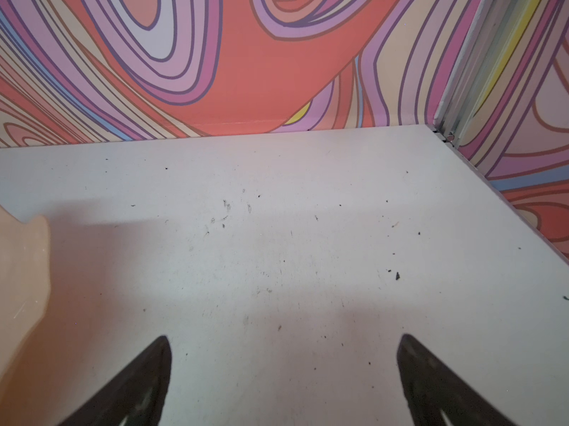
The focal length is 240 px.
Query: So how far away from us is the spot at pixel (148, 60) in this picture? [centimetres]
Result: 34.5 cm
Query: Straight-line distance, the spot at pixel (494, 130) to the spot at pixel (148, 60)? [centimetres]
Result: 51.1 cm
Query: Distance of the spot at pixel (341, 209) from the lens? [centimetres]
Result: 26.0 cm
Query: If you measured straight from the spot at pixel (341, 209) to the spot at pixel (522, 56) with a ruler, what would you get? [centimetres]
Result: 30.0 cm
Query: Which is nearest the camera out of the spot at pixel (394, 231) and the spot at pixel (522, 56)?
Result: The spot at pixel (394, 231)
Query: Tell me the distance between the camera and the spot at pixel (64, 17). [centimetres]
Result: 31.1 cm
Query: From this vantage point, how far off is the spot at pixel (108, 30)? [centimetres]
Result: 32.2 cm
